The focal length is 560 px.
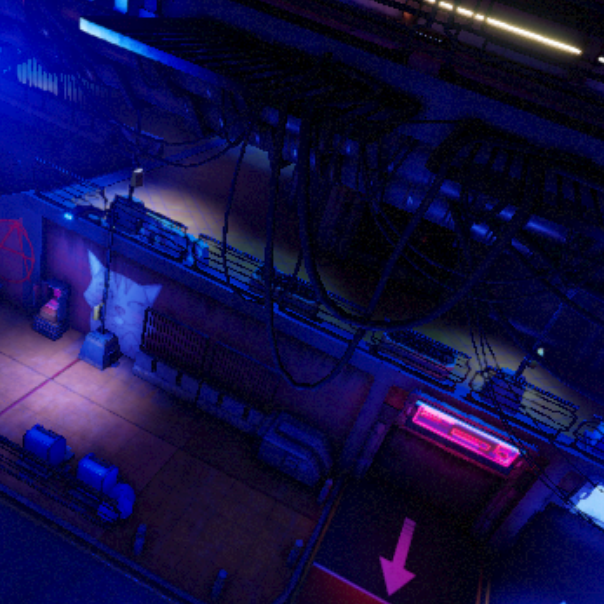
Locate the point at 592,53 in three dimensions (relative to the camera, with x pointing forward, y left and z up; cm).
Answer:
(1553, -786, 667)

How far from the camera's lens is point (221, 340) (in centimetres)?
1812

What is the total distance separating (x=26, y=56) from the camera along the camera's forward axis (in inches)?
414

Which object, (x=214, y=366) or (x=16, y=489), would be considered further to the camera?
(x=214, y=366)

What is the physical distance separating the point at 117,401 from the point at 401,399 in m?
9.18

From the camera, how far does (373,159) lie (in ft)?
24.7

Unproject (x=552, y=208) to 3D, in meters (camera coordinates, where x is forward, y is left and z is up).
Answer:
(4.29, -1.90, 0.70)

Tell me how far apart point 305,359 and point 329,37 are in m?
11.7

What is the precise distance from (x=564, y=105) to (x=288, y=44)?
5013 millimetres

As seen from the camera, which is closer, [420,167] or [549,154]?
[549,154]

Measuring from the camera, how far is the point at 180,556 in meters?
14.2

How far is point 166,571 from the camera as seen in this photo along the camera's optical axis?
13.8 m

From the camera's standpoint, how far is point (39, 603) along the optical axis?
12.5 m

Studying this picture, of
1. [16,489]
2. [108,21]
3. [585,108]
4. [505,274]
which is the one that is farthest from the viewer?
[505,274]

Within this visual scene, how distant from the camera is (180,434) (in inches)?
697

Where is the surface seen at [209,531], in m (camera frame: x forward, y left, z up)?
(15.05, 2.56, -6.40)

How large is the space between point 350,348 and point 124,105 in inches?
1106

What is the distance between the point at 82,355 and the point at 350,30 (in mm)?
14441

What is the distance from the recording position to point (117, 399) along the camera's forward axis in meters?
18.2

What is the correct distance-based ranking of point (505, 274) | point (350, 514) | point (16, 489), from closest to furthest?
1. point (16, 489)
2. point (350, 514)
3. point (505, 274)

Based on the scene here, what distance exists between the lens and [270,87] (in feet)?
15.8

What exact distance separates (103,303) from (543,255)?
1437cm

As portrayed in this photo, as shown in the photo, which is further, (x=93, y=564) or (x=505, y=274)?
(x=505, y=274)
